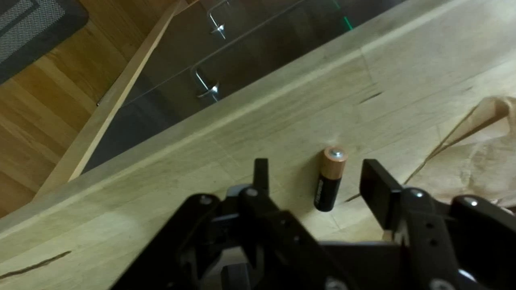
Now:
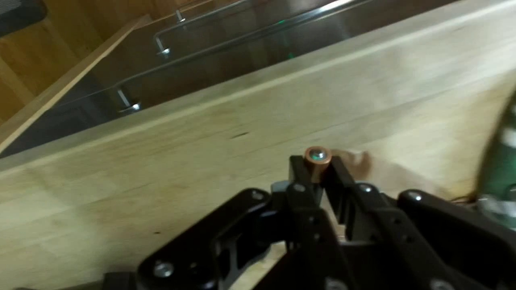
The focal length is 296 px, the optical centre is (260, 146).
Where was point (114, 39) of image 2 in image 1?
[158, 28]
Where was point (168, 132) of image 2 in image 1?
[287, 106]
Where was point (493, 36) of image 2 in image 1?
out of view
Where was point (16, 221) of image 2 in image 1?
[131, 223]
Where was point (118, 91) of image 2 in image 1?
[196, 73]
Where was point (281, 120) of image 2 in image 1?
[426, 70]
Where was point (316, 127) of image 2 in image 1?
[469, 71]
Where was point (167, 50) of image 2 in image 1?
[221, 27]
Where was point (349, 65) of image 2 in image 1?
out of view
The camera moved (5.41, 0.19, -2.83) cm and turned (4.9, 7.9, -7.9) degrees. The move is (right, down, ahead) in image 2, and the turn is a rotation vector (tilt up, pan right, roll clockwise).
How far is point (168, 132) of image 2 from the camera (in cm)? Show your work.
Same point in image 1: (287, 106)
Lens distortion: small
Without the rotation = (287, 106) rotated by (-4.9, -7.9, 7.9) degrees = (250, 133)
Shift in x = 250 − 168 = 82 px
Pixels from centre = 250 − 260 = -10 px
Depth = (focal length × move right − pixels from centre × move ahead) ÷ shift = (296 × 5.41 − (-10) × (-2.83)) ÷ 82 = (1601.36 − 28.3) ÷ 82 = 1573.06 ÷ 82 = 19.2 cm
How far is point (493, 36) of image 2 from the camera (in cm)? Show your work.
Same point in image 1: out of view, so can't triangulate
Estimated depth ≈ 17.7 cm
